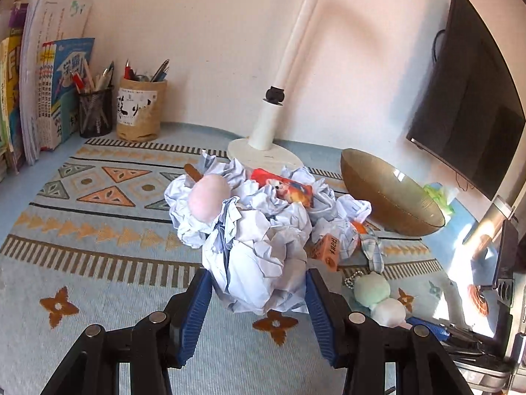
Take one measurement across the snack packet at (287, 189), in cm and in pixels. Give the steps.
Real size: about 8.7 cm
Opposite edges: (249, 177), (312, 198)
Size in pixels = sqrt((312 - 249)^2 + (198 - 177)^2) = 66 px
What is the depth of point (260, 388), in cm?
14.1
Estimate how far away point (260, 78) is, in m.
0.430
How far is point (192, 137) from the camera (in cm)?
45.7
